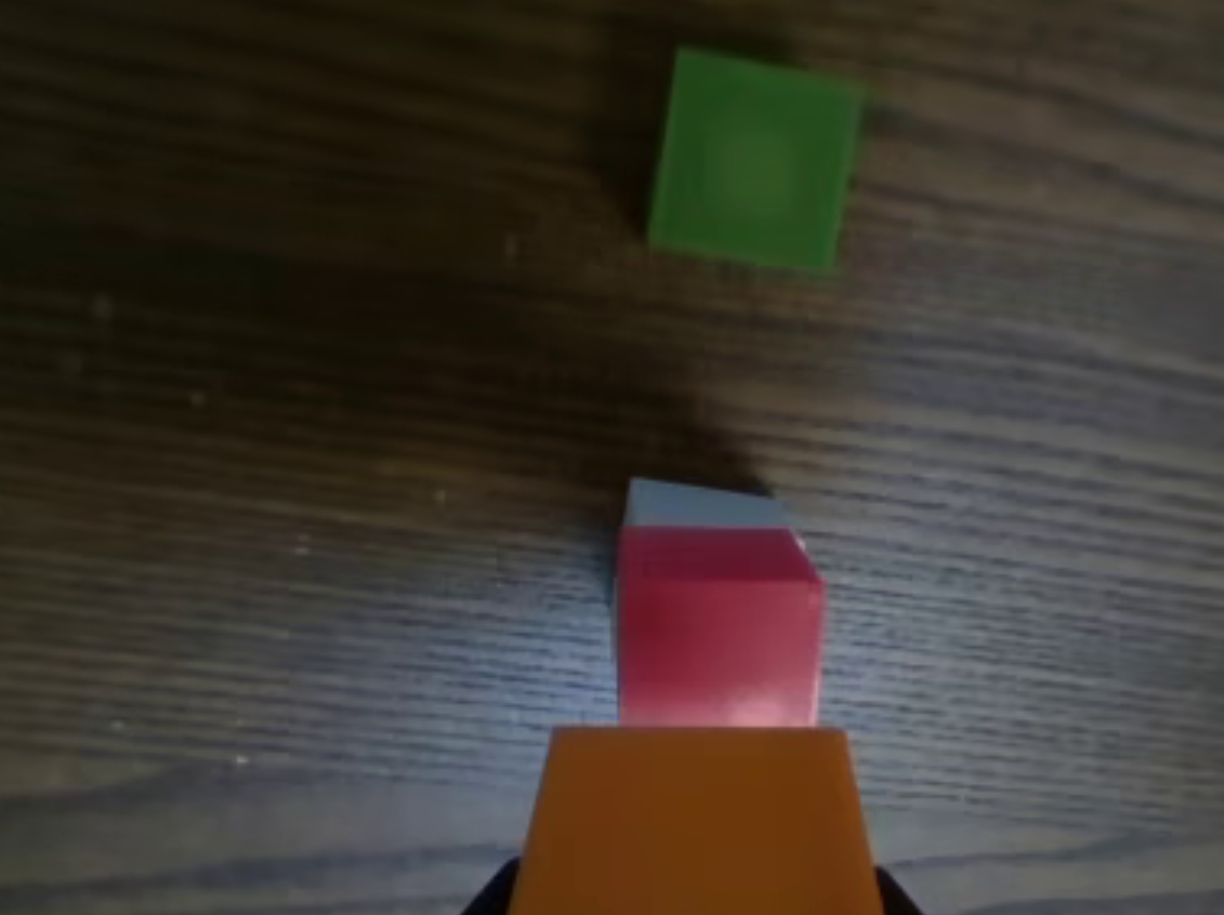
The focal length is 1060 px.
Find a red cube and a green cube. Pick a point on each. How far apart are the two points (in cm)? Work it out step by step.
Red cube: at (722, 644), depth: about 13.7 cm
Green cube: at (754, 154), depth: about 14.3 cm
Gap across the image: about 6.6 cm
Depth gap = 14.3 - 13.7 = 0.6 cm
Straight-line distance = sqrt(gap across the image^2 + depth gap^2) = sqrt(6.6^2 + 0.6^2) = 6.6 cm
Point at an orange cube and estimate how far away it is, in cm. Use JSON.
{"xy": [702, 906], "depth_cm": 7.2}
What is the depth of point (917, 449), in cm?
18.2
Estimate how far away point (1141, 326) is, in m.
0.180
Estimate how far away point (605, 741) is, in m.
0.088
